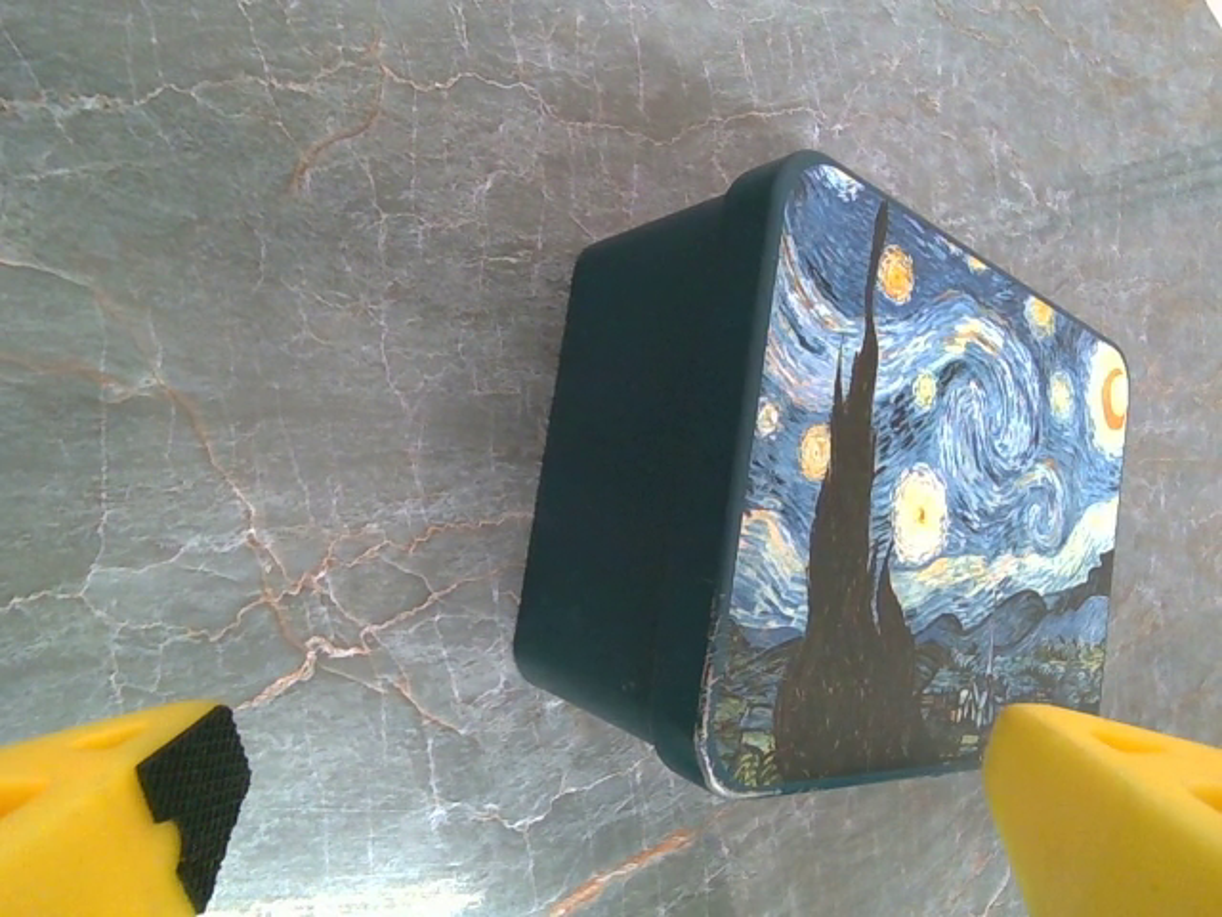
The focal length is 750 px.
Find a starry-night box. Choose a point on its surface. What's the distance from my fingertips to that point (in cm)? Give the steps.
Where the fingertips would meet: pixel (611, 738), depth ≈ 9.4 cm
Starry-night box: pixel (825, 530), depth ≈ 15.3 cm
Ahead = object depth - fingertip depth = 15.3 - 9.4 = 5.9 cm
Right of the fingertips ≈ 4.5 cm
Down from the fingertips ≈ -2.0 cm
Total distance = sqrt(ahead^2 + right^2 + down^2) = sqrt(5.9^2 + 4.5^2 + (-2.0)^2) = 7.7 cm
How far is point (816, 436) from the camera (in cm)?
15.1
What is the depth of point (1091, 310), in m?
0.397
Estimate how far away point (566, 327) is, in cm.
20.3
